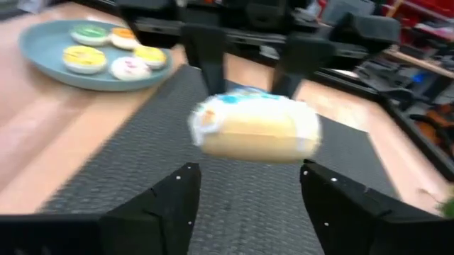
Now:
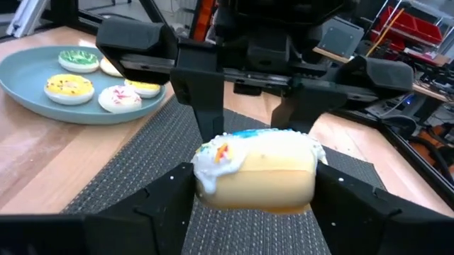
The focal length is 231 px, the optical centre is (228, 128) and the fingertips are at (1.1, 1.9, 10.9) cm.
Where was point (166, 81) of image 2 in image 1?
[174, 43]
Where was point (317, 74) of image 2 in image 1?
[311, 32]
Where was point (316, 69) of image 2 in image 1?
[309, 26]
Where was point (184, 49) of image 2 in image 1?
[192, 10]
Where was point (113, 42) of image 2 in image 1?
[132, 3]
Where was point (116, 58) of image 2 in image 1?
[132, 21]
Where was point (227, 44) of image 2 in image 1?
[230, 5]
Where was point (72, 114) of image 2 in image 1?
[89, 81]
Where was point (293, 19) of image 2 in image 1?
out of view
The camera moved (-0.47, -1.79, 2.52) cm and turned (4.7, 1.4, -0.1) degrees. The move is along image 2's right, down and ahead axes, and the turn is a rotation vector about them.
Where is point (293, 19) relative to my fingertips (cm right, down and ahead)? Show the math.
In image 1: out of view, so can't triangulate
Depth: about 12.7 cm
Right of the camera = (x - centre x) * depth / focal length = (293 - 228) * 12.7 / 231 = 3.6 cm
Down from the camera = (y - centre y) * depth / focal length = (19 - 128) * 12.7 / 231 = -6.0 cm
Offset = (right, down, depth) - fingertips = (3.6, -6.0, 12.7) - (1.1, 1.9, 10.9) = (2.5, -7.9, 1.8) cm
Would the fingertips close on that exact spot? no
